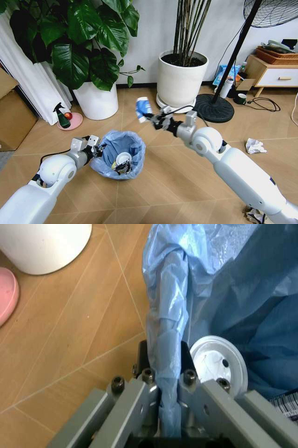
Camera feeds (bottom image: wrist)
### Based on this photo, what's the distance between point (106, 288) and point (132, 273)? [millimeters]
Going straight from point (106, 288) to point (132, 273) covers 101 mm.

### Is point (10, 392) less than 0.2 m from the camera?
No

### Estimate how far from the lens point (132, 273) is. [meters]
From where the picture was taken, point (132, 273) is about 0.540 m away.

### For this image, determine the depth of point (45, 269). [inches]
Point (45, 269) lies at roughly 21.2 in from the camera.

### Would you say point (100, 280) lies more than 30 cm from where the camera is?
Yes

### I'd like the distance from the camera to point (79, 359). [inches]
Along the camera's viewing axis, point (79, 359) is 17.5 in out.

